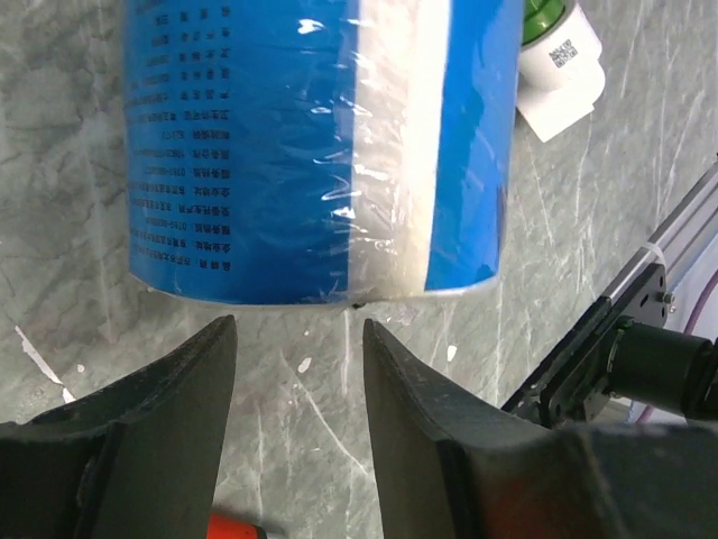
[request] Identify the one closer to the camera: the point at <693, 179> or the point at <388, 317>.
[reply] The point at <388, 317> sits closer.
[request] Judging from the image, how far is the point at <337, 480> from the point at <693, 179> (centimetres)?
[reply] The distance is about 47.1 centimeters.
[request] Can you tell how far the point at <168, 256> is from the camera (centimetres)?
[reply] Its depth is about 10.4 centimeters.
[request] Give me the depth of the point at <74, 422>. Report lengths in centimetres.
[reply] 6.7 centimeters or so.
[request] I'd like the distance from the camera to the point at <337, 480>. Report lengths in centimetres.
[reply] The depth is 25.2 centimeters.
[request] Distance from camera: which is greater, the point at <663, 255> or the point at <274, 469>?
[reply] Farther: the point at <663, 255>
